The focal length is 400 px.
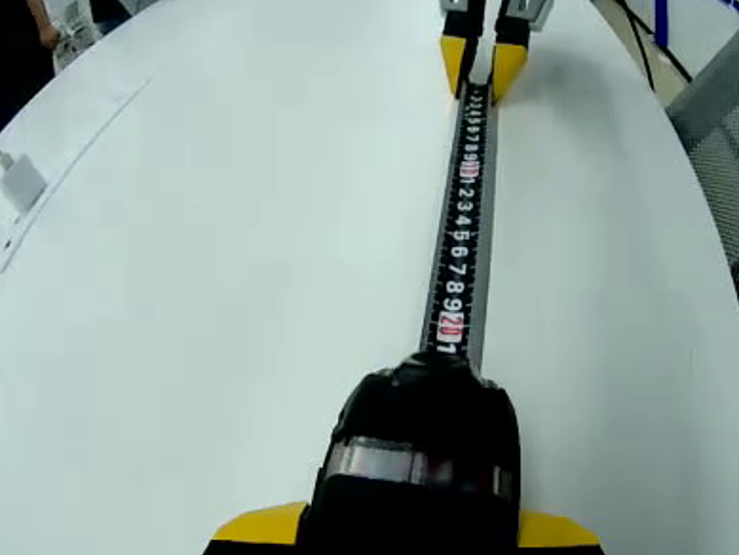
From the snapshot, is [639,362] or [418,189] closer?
[639,362]

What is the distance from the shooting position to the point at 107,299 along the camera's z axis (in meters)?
0.218

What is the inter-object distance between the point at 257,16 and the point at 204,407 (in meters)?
0.576

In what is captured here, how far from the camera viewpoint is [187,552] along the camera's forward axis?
0.132 m

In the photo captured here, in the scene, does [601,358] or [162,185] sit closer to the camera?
[601,358]

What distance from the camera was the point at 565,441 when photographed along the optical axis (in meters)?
0.142

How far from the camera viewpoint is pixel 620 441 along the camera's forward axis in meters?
0.137

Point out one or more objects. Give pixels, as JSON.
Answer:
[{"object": "tape measure", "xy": [413, 512]}]

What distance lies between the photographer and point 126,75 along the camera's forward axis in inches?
18.59

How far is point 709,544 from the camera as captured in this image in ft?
0.326

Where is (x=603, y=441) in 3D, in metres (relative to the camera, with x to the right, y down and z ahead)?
(0.098, 0.068, 0.139)

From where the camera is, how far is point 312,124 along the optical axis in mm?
285

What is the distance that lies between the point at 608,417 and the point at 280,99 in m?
0.328

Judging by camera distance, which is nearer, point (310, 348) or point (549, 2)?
point (310, 348)

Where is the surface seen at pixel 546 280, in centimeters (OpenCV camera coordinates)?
(8.7, 0.0, 18.7)

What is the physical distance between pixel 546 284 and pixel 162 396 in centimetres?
20.0

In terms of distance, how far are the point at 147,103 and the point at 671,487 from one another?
549 millimetres

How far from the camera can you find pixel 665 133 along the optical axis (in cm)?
25.1
